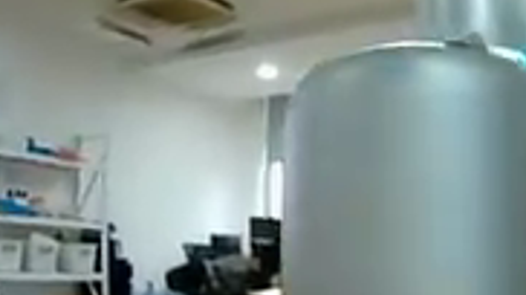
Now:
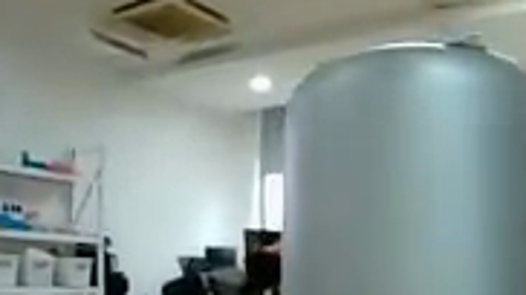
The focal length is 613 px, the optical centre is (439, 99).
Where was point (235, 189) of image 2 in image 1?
[240, 176]
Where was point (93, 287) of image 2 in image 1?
[97, 273]
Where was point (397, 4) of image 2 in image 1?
out of view
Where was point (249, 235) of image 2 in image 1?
[255, 223]
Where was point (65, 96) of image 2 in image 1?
[71, 83]
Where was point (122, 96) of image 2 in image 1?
[129, 83]
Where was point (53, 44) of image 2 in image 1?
[60, 31]
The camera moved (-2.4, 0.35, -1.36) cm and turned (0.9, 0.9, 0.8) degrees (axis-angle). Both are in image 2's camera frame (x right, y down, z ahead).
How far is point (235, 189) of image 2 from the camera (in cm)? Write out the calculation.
In image 1: (240, 176)
Lens distortion: too large to triangulate
Depth ≈ 604.6 cm
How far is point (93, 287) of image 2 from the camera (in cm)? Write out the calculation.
In image 1: (97, 273)
Lens distortion: too large to triangulate
Depth ≈ 416.0 cm
